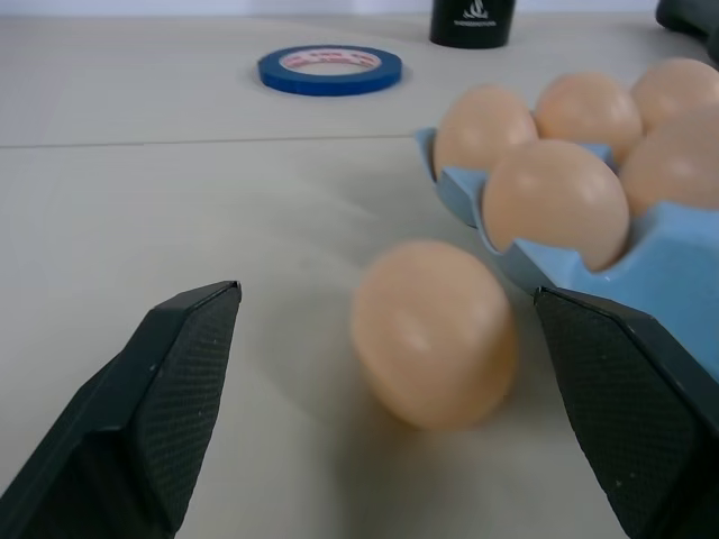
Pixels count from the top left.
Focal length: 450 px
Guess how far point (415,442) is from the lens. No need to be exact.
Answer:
Approx. 0.11 m
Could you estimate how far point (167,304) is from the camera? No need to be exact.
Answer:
Approx. 0.08 m
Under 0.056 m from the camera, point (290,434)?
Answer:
No
